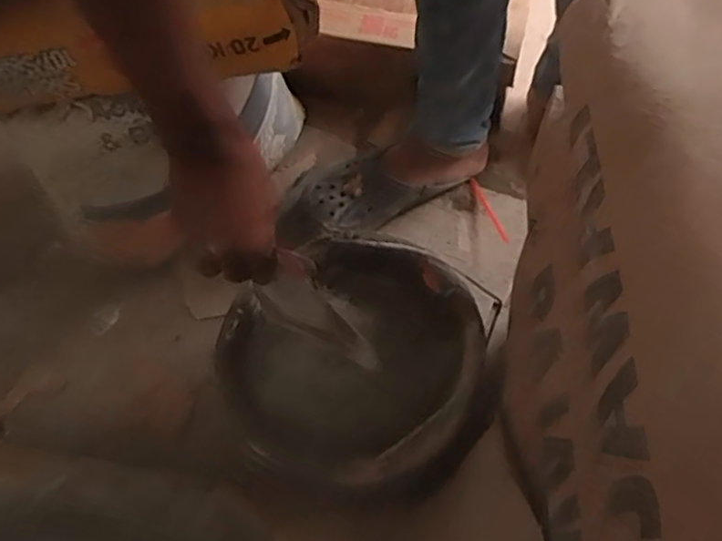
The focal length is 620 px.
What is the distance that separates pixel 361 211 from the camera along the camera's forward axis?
31.25 inches

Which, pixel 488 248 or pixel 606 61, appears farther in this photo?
pixel 488 248

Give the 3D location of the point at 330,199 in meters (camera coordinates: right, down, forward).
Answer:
(-0.038, -0.092, 0.798)

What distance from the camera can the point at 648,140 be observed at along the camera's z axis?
29.7 centimetres

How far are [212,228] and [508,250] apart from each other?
1.451 ft

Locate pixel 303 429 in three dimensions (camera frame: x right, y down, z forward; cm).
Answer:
(-5.7, 15.9, 62.6)

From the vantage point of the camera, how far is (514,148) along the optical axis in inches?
34.48

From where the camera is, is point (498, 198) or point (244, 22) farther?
point (498, 198)

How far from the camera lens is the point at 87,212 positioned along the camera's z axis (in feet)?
2.357

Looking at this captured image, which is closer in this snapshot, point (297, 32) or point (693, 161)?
point (693, 161)

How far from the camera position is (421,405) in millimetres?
620

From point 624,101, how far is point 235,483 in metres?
0.477

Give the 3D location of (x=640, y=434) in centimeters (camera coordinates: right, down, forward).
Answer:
(11.8, 6.9, 25.3)

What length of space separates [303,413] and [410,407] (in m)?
0.110

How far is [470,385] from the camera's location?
57.4cm

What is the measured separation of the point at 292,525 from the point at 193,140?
1.158ft

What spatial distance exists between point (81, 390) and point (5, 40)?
0.404 meters

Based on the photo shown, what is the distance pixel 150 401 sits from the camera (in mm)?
754

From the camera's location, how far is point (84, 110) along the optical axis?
24.41 inches

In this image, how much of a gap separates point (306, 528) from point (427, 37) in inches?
20.08

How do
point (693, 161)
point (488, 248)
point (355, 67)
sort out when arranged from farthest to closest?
point (355, 67)
point (488, 248)
point (693, 161)

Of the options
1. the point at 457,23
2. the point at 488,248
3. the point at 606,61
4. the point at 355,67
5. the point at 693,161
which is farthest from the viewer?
the point at 355,67

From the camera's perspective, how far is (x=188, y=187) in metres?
0.446
